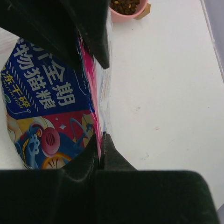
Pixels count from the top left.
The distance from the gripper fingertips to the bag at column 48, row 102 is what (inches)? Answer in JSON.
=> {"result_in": 2.7}
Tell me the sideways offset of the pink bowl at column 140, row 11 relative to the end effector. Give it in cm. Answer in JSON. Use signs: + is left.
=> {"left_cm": -7.8}
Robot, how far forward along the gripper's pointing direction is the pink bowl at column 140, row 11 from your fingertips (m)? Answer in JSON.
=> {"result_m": 0.355}
